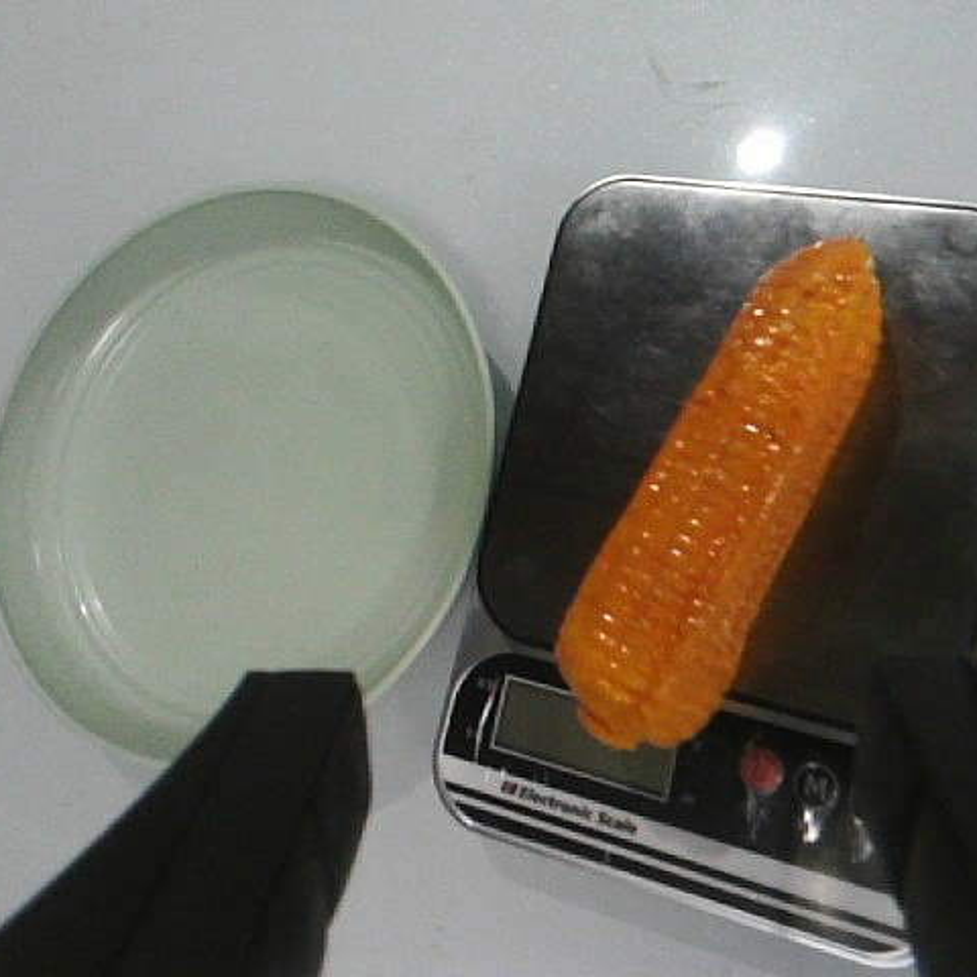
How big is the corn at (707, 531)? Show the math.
True span ≈ 13.6 cm
Edges: (604, 739), (853, 240)
Span in the image = sqrt((853 - 604)^2 + (739 - 240)^2) = 558 px
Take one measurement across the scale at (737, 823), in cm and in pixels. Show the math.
True span ≈ 19.7 cm
Edges: (662, 891), (828, 193)
Span in the image = sqrt((828 - 662)^2 + (891 - 193)^2) = 717 px
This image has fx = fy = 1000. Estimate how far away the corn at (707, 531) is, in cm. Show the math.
Distance from the camera = focal length * true span / span in the image = 1000 * 13.6 / 558 = 24.4 cm
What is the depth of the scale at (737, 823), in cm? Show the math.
Distance from the camera = focal length * true span / span in the image = 1000 * 19.7 / 717 = 27.5 cm
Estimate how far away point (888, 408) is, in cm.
26.6
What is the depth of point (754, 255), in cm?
28.5
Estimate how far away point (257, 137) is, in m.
0.395
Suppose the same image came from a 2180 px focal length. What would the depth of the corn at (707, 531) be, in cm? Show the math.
Distance from the camera = focal length * true span / span in the image = 2180 * 13.6 / 558 = 53.1 cm
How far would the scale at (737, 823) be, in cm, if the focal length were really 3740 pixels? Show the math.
Distance from the camera = focal length * true span / span in the image = 3740 * 19.7 / 717 = 102.8 cm
